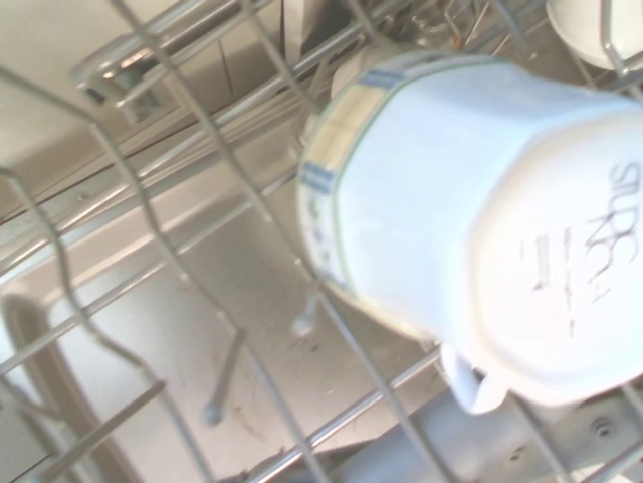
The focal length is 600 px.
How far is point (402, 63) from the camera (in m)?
0.166
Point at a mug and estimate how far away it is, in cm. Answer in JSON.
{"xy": [482, 221], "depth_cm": 11.1}
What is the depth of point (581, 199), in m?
0.117
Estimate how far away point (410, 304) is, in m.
0.135
